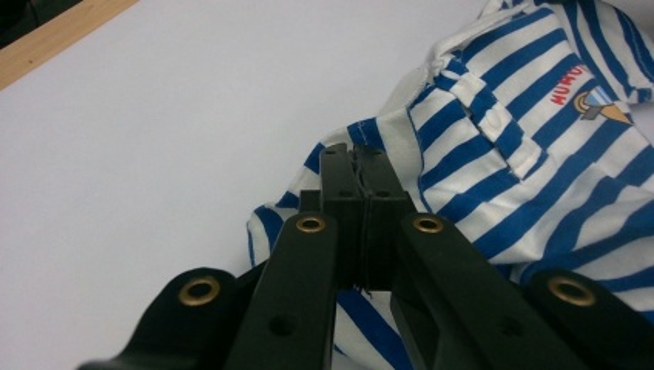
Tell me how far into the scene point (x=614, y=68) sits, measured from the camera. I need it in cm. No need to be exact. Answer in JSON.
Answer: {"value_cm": 20}
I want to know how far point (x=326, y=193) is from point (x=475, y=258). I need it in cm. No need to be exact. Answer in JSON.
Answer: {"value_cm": 4}
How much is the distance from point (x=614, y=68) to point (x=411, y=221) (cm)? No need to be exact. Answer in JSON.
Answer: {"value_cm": 21}
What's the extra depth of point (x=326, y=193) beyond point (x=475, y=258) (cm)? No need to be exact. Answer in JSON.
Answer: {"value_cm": 2}
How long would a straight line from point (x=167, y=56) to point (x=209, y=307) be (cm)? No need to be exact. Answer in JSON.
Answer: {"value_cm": 27}
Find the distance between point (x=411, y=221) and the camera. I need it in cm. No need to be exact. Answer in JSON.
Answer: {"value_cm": 8}
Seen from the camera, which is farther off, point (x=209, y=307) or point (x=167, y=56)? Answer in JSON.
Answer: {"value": "point (x=167, y=56)"}
